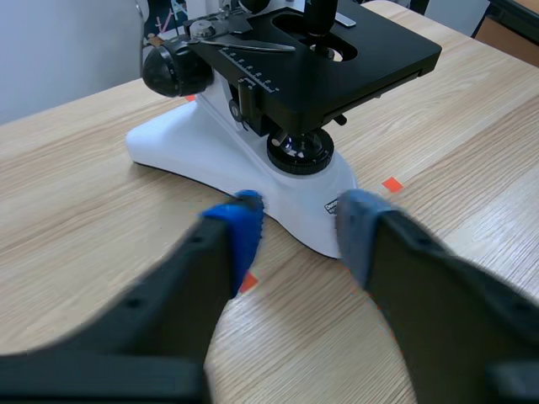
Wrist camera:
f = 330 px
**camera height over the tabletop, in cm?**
30.3

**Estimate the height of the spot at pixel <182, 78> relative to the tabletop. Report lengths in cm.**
12.9

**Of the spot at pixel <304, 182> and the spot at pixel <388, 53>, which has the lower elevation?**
spot at pixel <304, 182>

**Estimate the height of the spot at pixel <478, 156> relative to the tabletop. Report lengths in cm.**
0.0

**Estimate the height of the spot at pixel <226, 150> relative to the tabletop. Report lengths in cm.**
6.0

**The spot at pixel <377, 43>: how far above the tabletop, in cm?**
18.7

